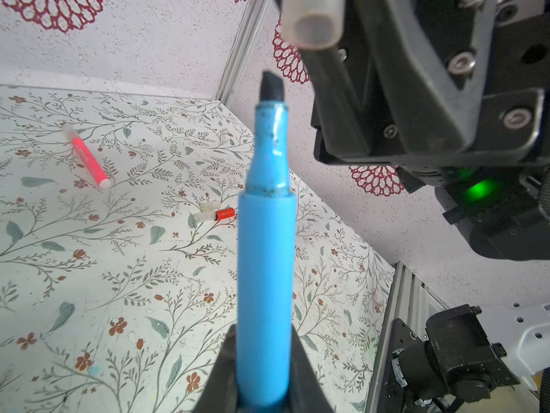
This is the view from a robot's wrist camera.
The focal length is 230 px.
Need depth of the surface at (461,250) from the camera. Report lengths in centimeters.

I'd say 57.4 centimetres.

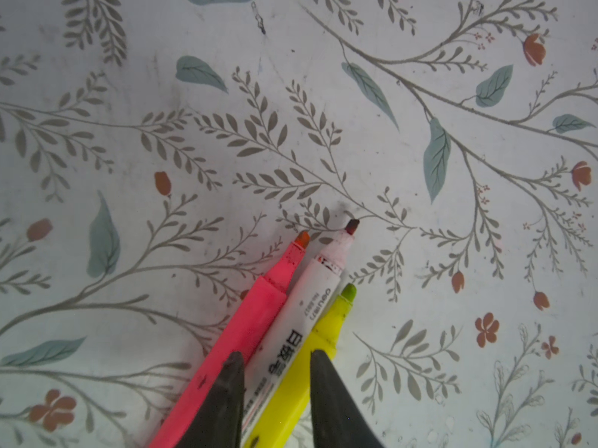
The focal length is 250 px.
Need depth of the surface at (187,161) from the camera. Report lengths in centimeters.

I'd say 10.7 centimetres.

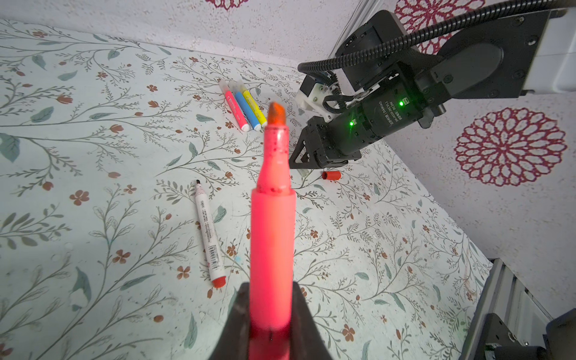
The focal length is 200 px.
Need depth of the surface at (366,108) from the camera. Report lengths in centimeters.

I'd say 25.5 centimetres.

